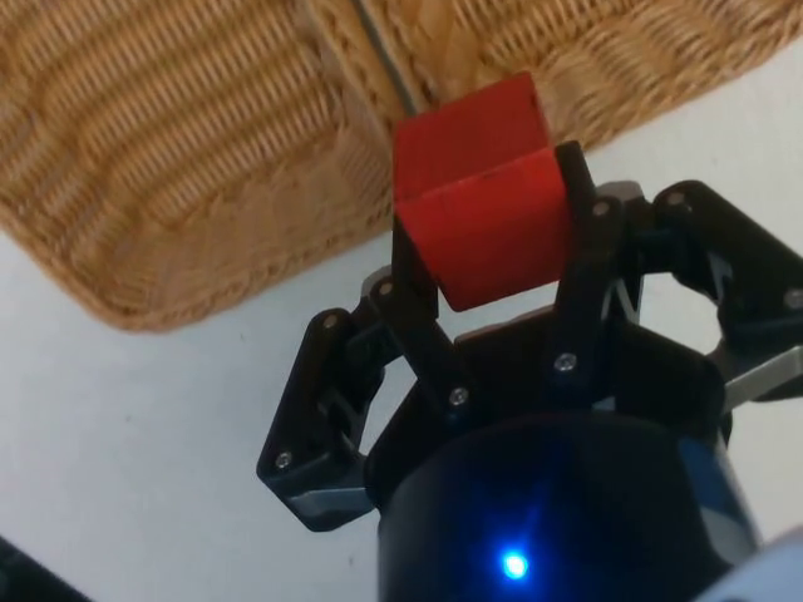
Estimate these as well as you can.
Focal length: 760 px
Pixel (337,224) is five centimetres above the tabletop.
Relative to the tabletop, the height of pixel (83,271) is five centimetres.
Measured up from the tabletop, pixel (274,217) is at two centimetres.
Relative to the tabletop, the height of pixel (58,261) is five centimetres.
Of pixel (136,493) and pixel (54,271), pixel (136,493) is lower.
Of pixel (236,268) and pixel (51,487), pixel (236,268) is higher.
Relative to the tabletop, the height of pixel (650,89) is five centimetres.
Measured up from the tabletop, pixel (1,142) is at three centimetres.
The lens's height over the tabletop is thirty-eight centimetres.
